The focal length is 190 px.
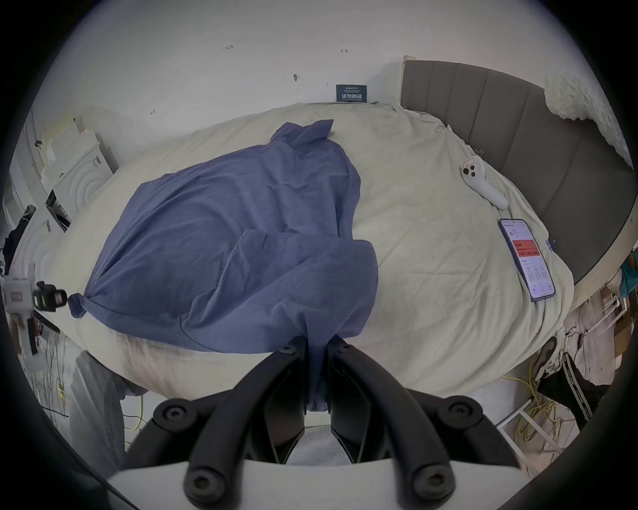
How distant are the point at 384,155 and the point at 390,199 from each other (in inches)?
5.95

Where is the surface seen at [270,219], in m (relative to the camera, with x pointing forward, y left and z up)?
(0.257, 0.068, 0.050)

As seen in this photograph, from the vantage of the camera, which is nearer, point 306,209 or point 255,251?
point 255,251

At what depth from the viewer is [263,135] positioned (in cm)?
49.1

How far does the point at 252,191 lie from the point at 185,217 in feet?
0.444

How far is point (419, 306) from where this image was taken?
18.5 cm

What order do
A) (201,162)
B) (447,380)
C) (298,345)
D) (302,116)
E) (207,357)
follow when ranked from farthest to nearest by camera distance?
(302,116) → (201,162) → (207,357) → (447,380) → (298,345)

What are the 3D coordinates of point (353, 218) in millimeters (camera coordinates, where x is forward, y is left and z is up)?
(262, -48, 52)

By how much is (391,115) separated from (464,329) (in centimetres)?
75.9

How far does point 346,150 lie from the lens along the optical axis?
1.243 feet

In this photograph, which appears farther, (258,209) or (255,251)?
(258,209)

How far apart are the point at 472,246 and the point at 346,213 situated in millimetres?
199

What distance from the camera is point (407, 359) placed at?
0.519 feet

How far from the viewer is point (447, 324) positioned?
169mm

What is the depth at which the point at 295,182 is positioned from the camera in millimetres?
305

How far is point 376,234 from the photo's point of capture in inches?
9.62

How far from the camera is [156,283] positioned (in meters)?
0.204

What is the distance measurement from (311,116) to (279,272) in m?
0.664

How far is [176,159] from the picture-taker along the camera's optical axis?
496 mm

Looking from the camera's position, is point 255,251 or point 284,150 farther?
point 284,150

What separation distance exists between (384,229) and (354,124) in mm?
447

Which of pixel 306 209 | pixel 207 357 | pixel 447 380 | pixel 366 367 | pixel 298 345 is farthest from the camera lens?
pixel 306 209

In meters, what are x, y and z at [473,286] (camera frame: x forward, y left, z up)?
(0.189, -0.198, -0.040)
